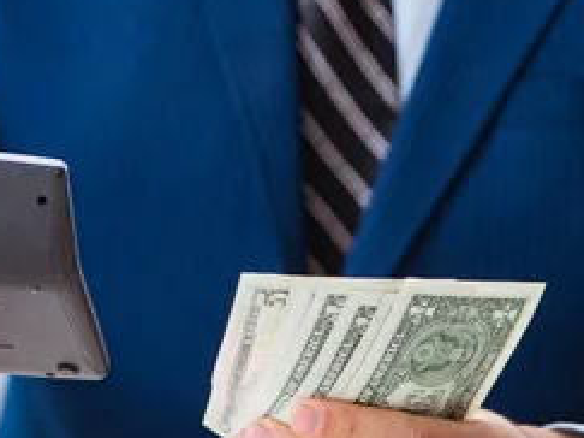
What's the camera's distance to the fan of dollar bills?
Looks like 3.9ft.
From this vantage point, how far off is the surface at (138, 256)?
Estimated at 5.2ft.
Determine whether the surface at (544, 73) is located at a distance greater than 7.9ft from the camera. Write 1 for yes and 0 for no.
0
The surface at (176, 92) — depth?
It's 5.2ft away.
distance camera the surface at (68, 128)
Depth: 5.2ft.
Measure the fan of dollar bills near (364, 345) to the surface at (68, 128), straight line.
Around 1.5ft, point to point.
